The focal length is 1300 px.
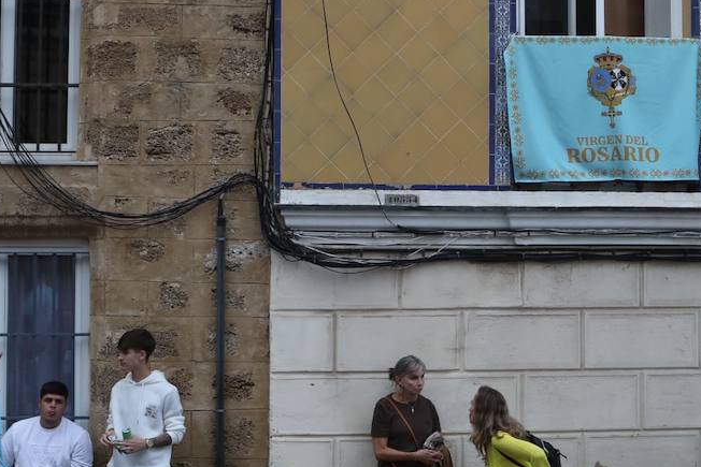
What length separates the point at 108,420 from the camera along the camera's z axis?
27.5 ft

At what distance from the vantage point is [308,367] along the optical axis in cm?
845

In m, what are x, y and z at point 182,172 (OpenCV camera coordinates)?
(-1.09, -0.40, 8.52)

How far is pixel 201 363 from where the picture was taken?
335 inches

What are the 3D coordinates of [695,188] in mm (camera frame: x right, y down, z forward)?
(2348, -307, 8750)

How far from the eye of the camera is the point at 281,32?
854 cm

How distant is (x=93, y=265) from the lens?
339 inches

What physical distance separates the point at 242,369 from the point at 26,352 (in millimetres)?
1469

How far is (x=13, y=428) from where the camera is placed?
7.93 metres

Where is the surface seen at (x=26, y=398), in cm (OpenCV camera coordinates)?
(-214, 109, 874)

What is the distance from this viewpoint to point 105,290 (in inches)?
335

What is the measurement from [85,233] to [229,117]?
1.22 metres

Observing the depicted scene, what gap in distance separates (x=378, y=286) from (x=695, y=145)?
2.35m

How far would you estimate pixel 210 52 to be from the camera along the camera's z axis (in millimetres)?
8572

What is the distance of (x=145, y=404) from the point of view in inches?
314

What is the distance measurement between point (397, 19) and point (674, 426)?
330 cm

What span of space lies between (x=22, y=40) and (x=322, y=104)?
2.12 meters

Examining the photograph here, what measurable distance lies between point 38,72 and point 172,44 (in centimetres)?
101
